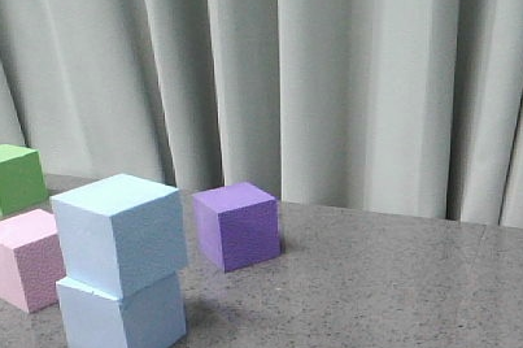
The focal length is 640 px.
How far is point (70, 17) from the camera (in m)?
0.739
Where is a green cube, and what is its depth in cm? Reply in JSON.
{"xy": [3, 181], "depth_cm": 71.0}
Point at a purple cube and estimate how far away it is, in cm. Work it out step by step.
Location: (236, 220)
Opposite edges: (231, 185), (244, 265)
Size in pixels = sqrt((244 - 231)**2 + (265 - 185)**2) = 81 px
Physical size ~ 7.8 cm
Distance = focal length * physical size / size in pixels = 640 * 7.8 / 81 = 61.6 cm
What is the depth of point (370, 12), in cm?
64.9
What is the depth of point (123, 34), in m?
0.747
